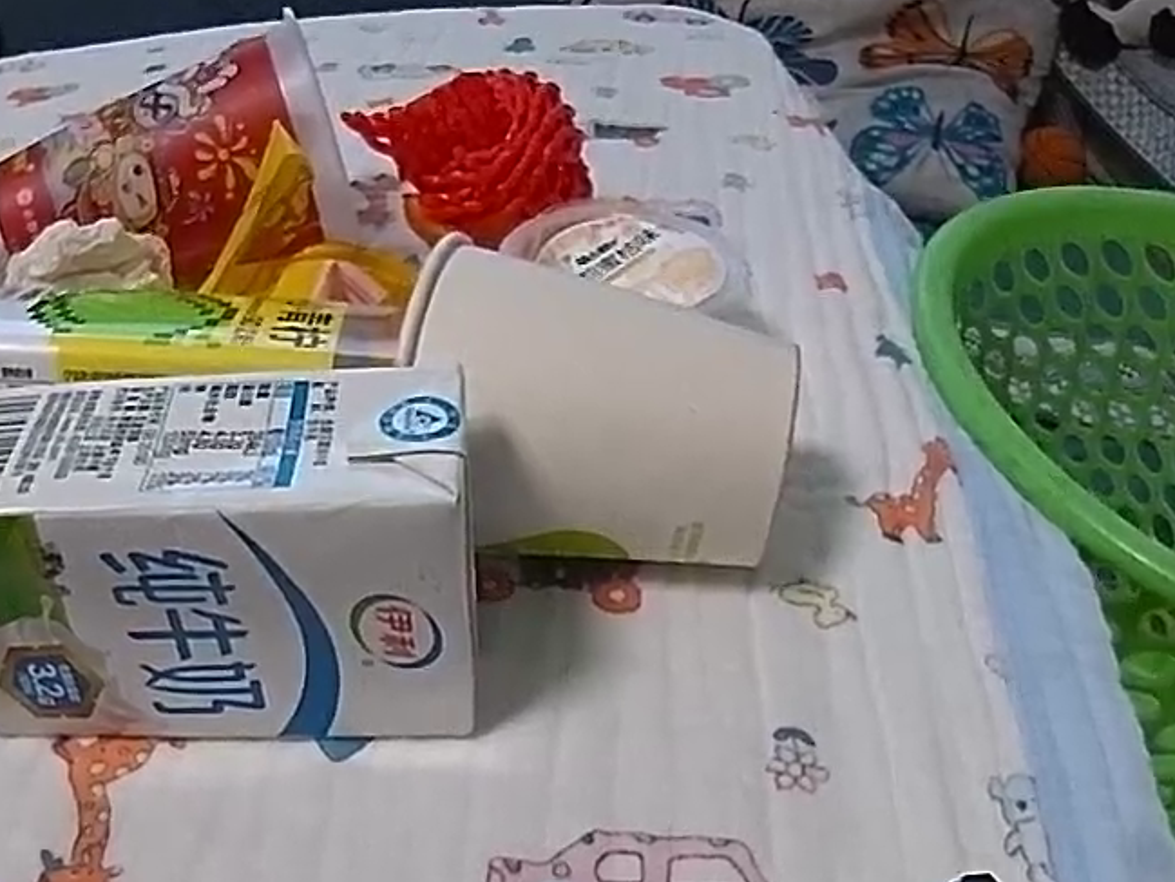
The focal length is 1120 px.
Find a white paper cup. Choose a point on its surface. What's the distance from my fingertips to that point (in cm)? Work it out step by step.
Where the fingertips would meet: pixel (477, 877), depth ≈ 12.9 cm
White paper cup: pixel (623, 426), depth ≈ 22.8 cm
Ahead = object depth - fingertip depth = 22.8 - 12.9 = 9.9 cm
Right of the fingertips ≈ 3.1 cm
Down from the fingertips ≈ -6.6 cm
Distance = √(ahead² + right² + down²) = √(9.9² + 3.1² + (-6.6)²) = 12.3 cm
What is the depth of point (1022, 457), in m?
0.28
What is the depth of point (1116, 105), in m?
1.07
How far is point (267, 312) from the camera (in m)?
0.25
